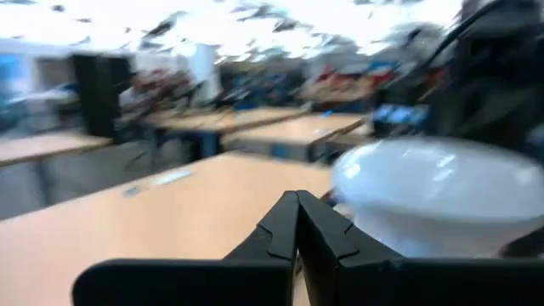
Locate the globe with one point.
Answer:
(433, 200)

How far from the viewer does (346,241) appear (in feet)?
0.212

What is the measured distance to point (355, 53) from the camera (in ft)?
15.748

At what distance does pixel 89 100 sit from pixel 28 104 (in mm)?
1011

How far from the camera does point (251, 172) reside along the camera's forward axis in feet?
3.939

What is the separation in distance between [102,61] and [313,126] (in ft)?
8.899

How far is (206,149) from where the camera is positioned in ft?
8.611

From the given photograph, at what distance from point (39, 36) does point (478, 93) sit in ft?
17.294

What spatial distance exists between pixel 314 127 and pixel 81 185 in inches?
104.12

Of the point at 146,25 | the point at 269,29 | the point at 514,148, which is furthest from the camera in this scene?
the point at 269,29

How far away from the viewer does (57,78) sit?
3.822 meters

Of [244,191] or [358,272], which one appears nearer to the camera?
[358,272]

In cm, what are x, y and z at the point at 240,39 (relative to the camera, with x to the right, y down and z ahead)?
(-59.5, -210.0, 498.9)

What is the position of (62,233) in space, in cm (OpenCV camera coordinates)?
(-55.0, 20.4, 70.8)

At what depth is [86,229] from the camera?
726 mm

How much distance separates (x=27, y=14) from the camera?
3761 mm

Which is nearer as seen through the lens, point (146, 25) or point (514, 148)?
point (514, 148)

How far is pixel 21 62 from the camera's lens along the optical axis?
11.981ft
